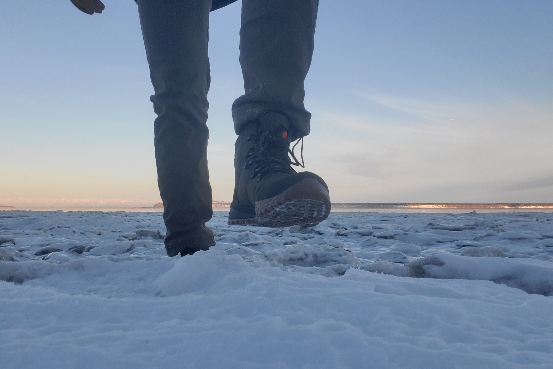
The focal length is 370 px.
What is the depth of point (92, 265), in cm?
50.8
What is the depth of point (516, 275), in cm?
47.4
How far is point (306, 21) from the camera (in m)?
0.59
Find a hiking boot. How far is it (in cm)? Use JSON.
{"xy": [274, 179], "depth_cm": 53.4}
